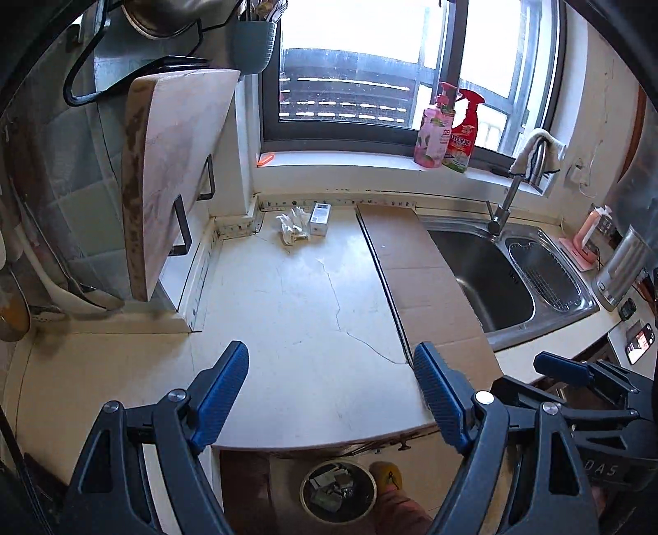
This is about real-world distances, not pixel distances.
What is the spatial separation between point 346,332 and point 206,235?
0.344 meters

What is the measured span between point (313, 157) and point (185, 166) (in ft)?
1.427

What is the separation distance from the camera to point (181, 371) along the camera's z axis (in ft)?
1.047

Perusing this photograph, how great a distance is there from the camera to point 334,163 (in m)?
0.589

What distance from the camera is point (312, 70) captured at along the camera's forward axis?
0.527 m

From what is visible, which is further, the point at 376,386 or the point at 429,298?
the point at 429,298

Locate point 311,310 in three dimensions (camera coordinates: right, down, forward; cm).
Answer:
(-2.7, 5.3, 41.9)

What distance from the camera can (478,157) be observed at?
708 mm

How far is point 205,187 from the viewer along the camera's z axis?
391 millimetres

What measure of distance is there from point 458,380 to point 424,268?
0.444 metres

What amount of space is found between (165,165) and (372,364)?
1.176ft

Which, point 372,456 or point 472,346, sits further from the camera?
point 372,456

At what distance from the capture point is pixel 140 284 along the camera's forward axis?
0.683 ft

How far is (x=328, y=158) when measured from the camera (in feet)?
2.010

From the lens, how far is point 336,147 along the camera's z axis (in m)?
0.653

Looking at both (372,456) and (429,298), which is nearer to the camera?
(429,298)

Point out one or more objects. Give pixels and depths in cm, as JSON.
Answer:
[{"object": "small white carton", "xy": [320, 218], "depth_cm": 54.6}, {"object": "cream stone counter", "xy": [288, 313], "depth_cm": 41.2}, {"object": "crumpled white wrapper", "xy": [293, 224], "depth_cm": 53.4}]

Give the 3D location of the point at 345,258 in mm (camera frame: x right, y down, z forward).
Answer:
(36, -40, 513)
